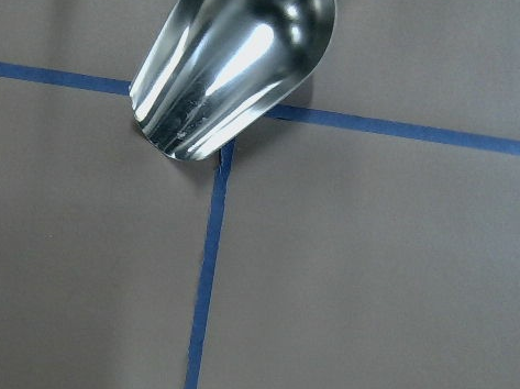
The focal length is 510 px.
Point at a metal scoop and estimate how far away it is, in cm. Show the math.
Position in the image: (235, 46)
Endpoints: (165, 24), (289, 93)
Span in the image = sqrt((289 - 165)**2 + (93 - 24)**2) = 142 px
Physical span ~ 9.2 cm
Depth = focal length * physical span / span in the image = 510 * 9.2 / 142 = 33.0 cm
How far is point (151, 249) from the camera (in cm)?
35.9
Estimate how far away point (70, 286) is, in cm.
36.0
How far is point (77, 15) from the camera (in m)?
0.356
